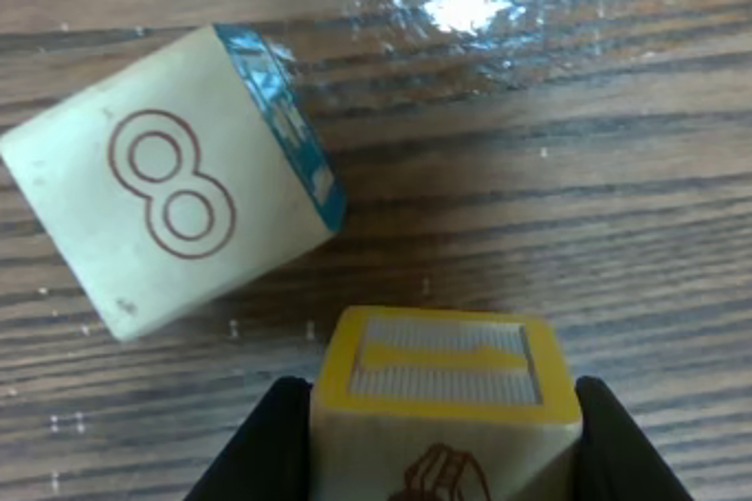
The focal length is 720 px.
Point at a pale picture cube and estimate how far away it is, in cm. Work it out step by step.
Pixel: (172, 176)
Edge pixels: (120, 73), (234, 286)
Apparent size = √((234 - 120)² + (286 - 73)²) = 242 px
Real size ≈ 2.9 cm
Depth = focal length · real size / apparent size = 720 · 2.9 / 242 = 8.6 cm
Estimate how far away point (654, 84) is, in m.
0.117
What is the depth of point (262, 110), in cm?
8.7
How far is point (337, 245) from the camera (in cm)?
11.9
